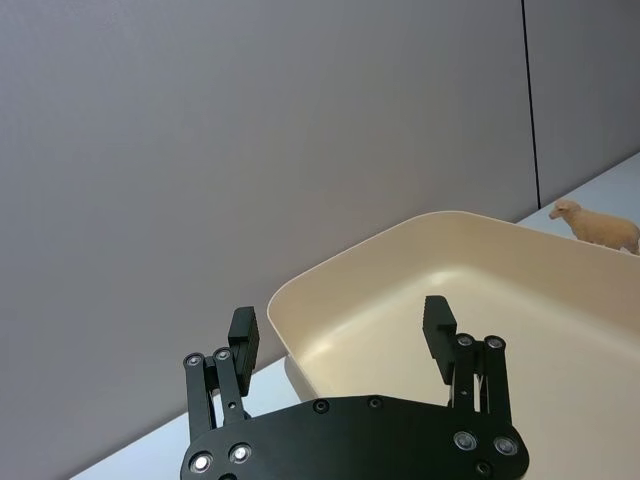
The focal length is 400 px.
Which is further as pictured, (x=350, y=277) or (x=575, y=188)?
(x=575, y=188)

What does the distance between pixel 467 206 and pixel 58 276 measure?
0.44 metres

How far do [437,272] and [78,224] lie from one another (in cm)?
36.4

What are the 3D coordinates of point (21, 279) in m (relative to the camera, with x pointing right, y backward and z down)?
(-0.228, -0.296, 0.035)

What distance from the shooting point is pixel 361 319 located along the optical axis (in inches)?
16.74

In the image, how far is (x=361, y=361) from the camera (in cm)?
37.0

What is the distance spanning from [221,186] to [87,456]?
268 mm

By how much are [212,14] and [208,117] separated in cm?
8.0

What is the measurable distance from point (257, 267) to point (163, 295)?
0.291 feet

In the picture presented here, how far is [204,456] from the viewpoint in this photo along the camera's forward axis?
0.374ft

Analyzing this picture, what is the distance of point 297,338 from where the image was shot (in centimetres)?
39.1

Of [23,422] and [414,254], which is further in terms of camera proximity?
[414,254]

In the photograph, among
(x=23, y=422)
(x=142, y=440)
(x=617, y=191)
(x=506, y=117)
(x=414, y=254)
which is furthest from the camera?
(x=617, y=191)

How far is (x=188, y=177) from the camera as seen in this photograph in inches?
13.22

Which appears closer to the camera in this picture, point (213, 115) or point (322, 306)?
point (213, 115)

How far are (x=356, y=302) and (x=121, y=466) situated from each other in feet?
0.86

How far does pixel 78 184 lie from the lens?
0.981ft

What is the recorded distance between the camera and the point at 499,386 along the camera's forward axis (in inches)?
5.55

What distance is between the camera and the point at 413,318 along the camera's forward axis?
0.41 m

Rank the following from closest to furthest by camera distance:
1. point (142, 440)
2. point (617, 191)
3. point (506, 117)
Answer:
point (142, 440)
point (506, 117)
point (617, 191)

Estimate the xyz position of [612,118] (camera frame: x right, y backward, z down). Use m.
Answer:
(0.438, -0.588, -0.174)

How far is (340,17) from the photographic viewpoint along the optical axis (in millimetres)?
364

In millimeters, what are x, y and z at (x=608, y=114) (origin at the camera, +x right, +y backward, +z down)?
(426, -580, -178)
